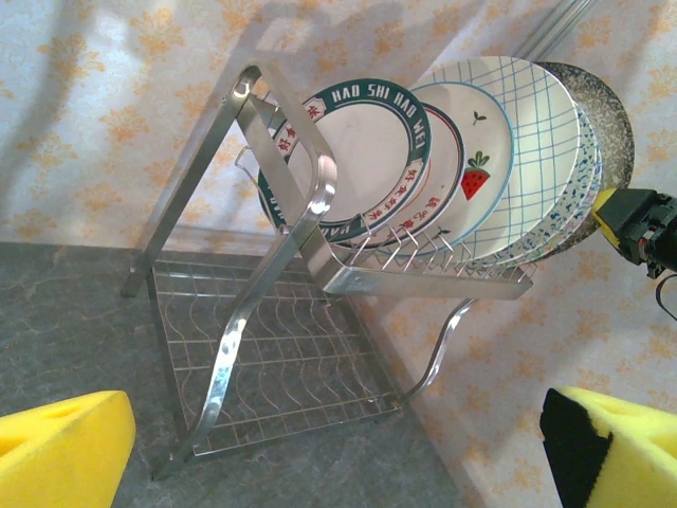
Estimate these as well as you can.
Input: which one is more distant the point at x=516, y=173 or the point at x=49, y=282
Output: the point at x=49, y=282
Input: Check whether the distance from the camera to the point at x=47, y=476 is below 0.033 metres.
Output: nope
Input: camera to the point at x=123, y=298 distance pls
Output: 0.603 metres
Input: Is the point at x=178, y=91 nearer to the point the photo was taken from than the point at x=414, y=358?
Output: yep
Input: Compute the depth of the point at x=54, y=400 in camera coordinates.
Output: 0.466 metres
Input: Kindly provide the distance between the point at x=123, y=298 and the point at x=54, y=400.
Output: 0.171 metres
